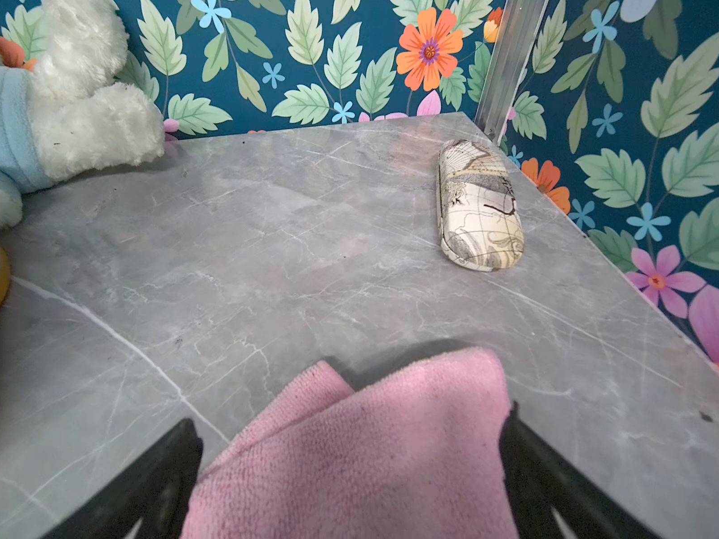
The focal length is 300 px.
[INFO] range to the pink cloth seen at x=378, y=461 from gripper tips: 4.8 cm
